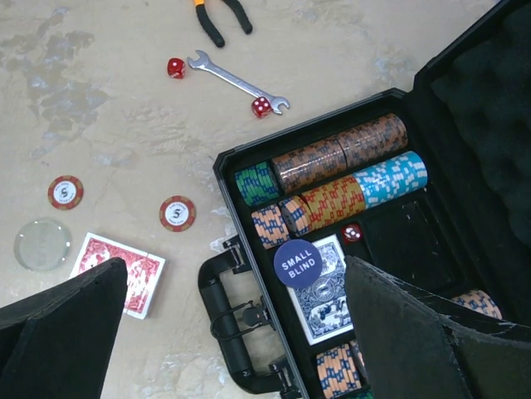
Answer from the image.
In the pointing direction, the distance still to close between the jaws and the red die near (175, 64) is 32.2 centimeters.
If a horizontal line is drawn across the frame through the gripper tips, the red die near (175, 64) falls above it.
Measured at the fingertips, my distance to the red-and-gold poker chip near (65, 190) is 32.7 centimeters.
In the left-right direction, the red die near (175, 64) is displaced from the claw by 7.2 centimeters left.
